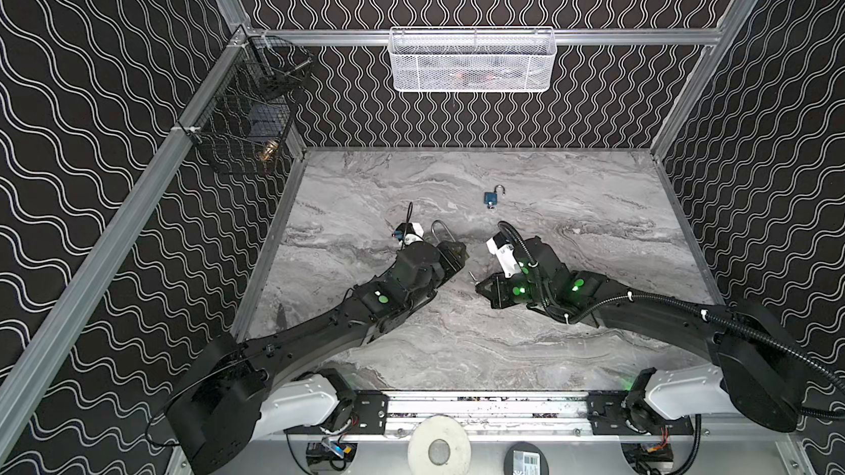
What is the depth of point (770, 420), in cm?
44.2
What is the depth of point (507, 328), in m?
0.870
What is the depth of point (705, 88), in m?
1.039
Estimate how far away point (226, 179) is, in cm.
89.9
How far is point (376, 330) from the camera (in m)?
0.590
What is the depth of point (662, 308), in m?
0.519
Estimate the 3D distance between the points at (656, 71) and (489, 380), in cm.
92.0
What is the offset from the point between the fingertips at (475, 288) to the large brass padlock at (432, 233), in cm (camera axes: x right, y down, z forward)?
-11.3, -9.0, 24.1
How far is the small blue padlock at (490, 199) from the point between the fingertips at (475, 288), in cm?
33.5
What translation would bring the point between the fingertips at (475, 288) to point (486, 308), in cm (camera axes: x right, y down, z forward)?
2.9, 7.2, 8.8
